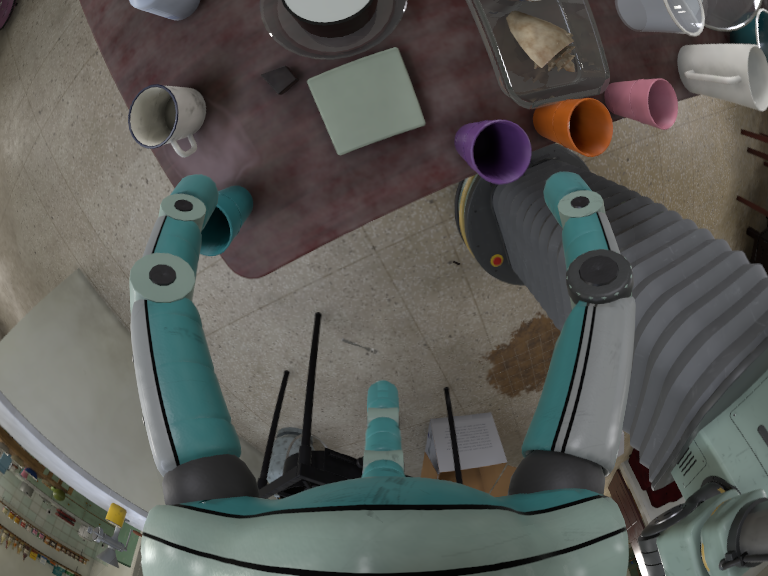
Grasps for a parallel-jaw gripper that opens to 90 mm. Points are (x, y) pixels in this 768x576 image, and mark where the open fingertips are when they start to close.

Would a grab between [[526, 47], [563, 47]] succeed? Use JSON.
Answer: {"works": false, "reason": "slips"}

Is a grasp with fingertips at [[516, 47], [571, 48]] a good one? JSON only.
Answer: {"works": true}

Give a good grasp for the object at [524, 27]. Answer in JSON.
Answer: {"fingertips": [[521, 60], [561, 25]]}

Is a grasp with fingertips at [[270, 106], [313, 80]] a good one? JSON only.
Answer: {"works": false, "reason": "slips"}

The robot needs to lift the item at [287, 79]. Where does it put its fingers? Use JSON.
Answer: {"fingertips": [[262, 66], [300, 91]]}

